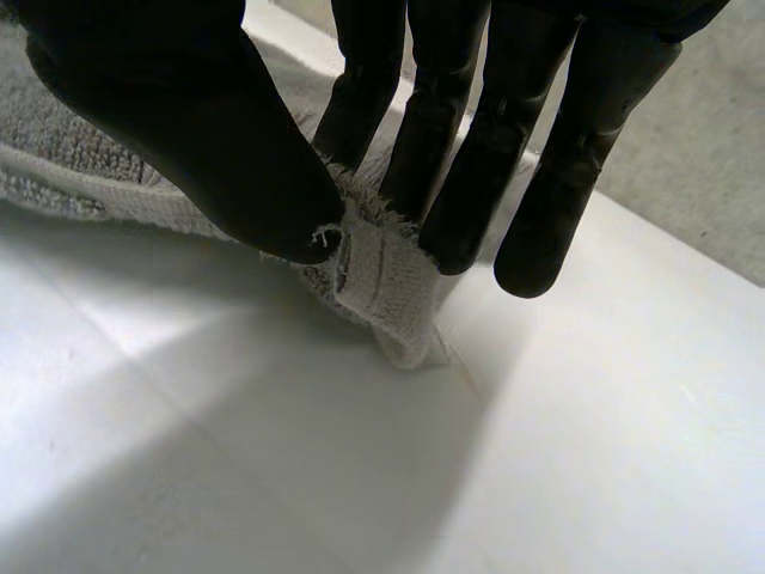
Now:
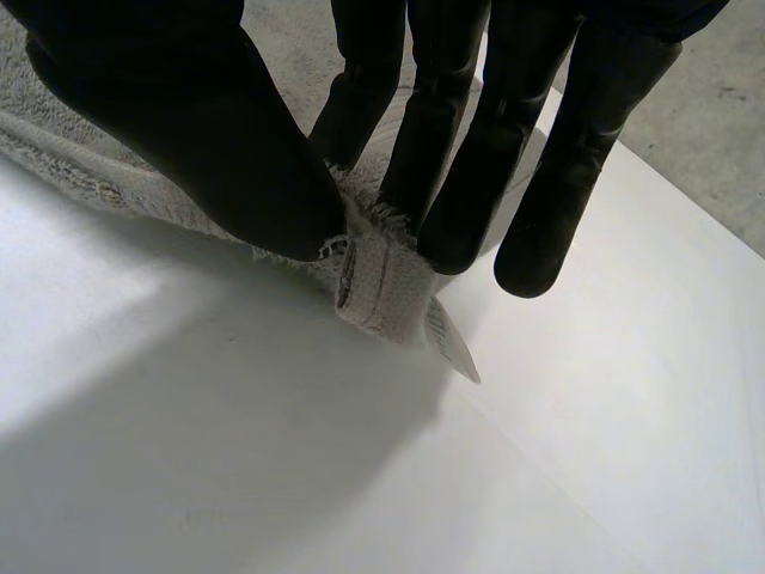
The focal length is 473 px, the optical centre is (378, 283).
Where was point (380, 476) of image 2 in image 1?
out of view
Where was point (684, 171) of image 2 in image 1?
[749, 259]
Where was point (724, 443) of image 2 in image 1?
out of view
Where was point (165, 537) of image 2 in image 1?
out of view
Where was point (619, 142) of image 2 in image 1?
[666, 233]
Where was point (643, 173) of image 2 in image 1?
[705, 267]
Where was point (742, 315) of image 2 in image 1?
out of view
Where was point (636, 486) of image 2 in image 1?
out of view
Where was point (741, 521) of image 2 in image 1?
out of view
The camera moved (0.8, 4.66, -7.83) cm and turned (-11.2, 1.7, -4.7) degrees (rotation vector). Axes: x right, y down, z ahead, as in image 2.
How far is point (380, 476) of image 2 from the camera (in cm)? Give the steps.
Match in image 1: out of view, so can't triangulate
Estimated depth ≈ 14.4 cm
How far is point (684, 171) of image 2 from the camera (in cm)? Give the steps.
Match in image 1: (749, 259)
Lens distortion: small
Corrected for the turn = (749, 259) rotated by (11.2, -1.7, 4.7) degrees = (739, 196)
Shift in x = 739 - 684 = 55 px
Pixels from centre = 739 - 378 = 361 px
Depth = (focal length · move right - pixels from centre · move ahead) / shift = (473 · 0.8 - 361 · (-7.83)) / 55 = (378.4 - (-2826.63)) / 55 = 3205.03 / 55 = 58.3 cm
